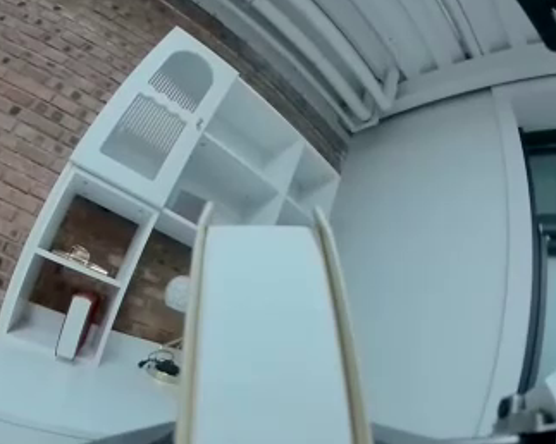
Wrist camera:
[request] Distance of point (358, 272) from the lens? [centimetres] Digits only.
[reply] 134.9
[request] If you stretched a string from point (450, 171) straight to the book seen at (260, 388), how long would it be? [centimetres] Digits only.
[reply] 159.3
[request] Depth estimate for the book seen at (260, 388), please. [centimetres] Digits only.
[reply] 6.6
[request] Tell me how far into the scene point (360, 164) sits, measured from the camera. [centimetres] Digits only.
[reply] 184.4
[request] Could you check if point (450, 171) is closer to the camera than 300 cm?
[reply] Yes
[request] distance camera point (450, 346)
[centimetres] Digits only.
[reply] 84.5
